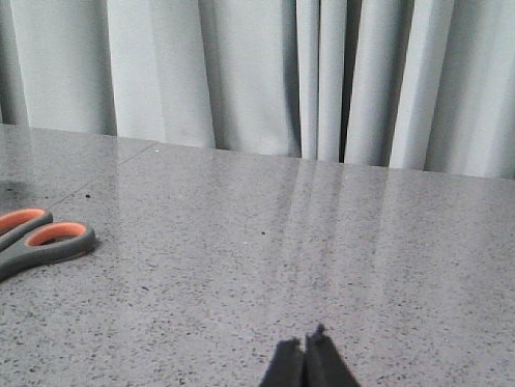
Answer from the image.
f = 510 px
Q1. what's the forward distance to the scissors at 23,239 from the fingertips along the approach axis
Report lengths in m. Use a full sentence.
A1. The scissors at 23,239 lies ahead of the gripper tips, along the gripper axis, by 0.228 meters.

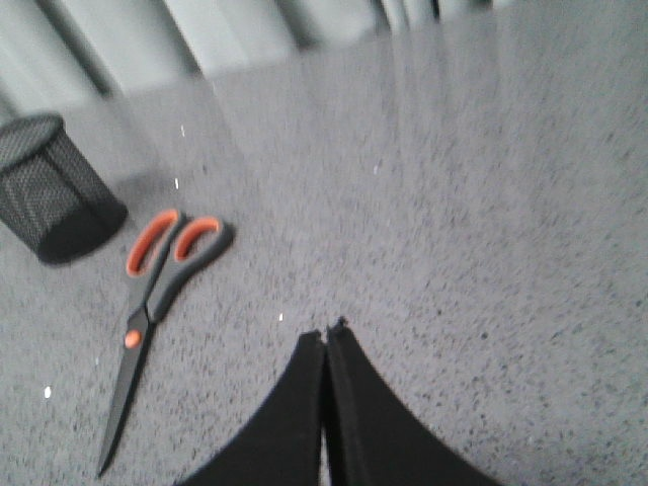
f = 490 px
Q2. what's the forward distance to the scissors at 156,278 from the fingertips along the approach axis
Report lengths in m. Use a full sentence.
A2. The scissors at 156,278 lies ahead of the gripper tips, along the gripper axis, by 0.218 meters.

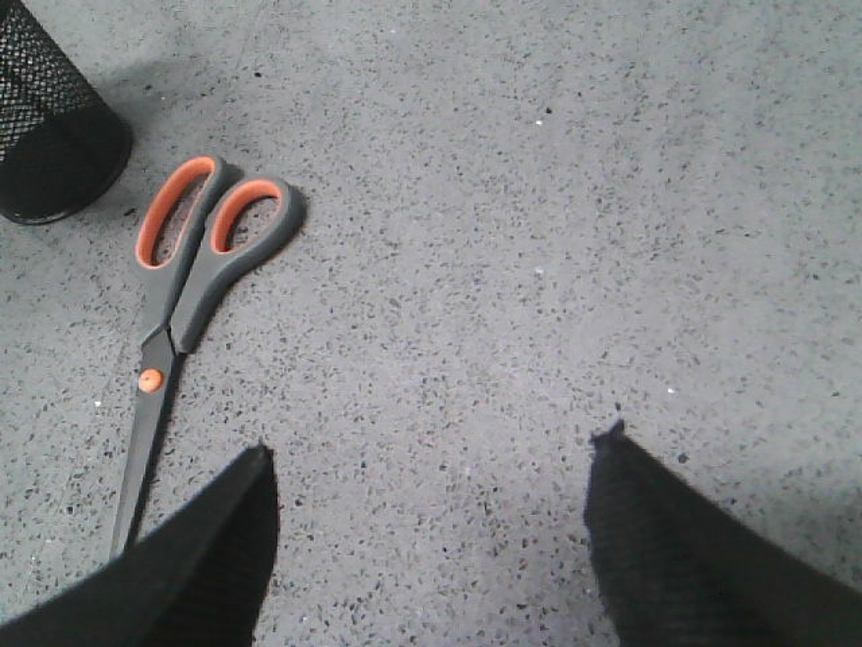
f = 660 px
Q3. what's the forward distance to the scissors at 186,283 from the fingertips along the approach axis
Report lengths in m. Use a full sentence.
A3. The scissors at 186,283 lies ahead of the gripper tips, along the gripper axis, by 0.186 meters.

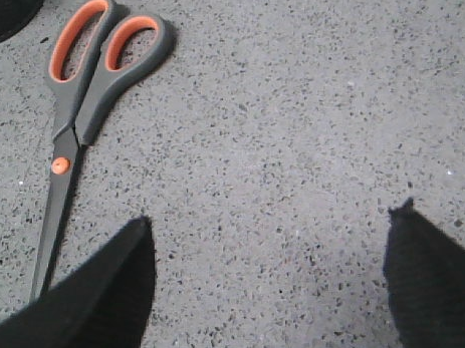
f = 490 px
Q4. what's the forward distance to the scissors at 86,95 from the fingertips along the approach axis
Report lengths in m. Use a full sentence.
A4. The scissors at 86,95 lies ahead of the gripper tips, along the gripper axis, by 0.185 meters.

